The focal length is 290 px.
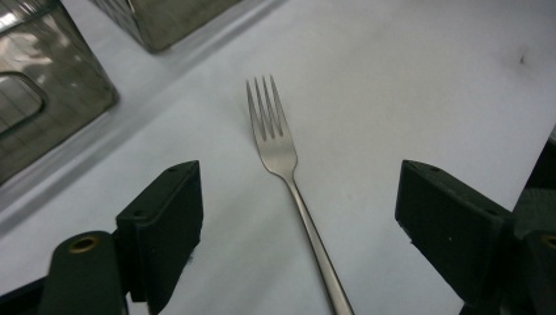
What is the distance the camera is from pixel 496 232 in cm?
6.3

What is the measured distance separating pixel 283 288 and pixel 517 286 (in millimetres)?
116

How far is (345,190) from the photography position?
18.3cm

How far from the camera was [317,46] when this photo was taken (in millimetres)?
226

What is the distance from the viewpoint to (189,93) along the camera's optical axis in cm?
19.7

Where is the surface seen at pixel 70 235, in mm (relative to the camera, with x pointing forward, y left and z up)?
(155, 114, -43)

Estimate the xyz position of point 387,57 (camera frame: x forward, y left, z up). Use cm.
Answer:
(23.0, -8.9, 8.2)

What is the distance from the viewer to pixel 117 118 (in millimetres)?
184

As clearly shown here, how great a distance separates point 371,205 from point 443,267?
0.10m

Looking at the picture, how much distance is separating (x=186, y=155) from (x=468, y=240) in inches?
6.05

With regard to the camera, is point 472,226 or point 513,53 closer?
point 472,226

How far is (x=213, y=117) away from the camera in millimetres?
192

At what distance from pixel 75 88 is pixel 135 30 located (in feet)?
0.20

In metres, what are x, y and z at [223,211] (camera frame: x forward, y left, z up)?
(0.169, 0.032, -0.032)

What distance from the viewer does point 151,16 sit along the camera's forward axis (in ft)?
0.58

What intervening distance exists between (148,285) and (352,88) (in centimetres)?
19.0

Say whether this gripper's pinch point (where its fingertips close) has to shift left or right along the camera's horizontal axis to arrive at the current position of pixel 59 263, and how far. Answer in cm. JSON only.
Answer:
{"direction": "left", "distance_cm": 5.3}

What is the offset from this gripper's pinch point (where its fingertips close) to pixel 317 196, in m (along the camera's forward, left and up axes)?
(0.066, -0.016, -0.017)

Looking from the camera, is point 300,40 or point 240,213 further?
point 300,40

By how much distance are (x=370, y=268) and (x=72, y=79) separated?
19.5 centimetres

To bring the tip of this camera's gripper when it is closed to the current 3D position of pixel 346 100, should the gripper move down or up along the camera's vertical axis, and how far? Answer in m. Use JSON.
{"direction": "up", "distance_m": 0.050}

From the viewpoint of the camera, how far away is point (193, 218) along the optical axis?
0.09 meters

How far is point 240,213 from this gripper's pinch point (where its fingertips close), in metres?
0.07

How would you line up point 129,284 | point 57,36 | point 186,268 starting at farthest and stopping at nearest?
point 186,268 → point 57,36 → point 129,284

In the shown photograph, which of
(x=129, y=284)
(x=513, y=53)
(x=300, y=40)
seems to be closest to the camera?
(x=129, y=284)

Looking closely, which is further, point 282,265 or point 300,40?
point 300,40

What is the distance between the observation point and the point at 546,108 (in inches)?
9.00
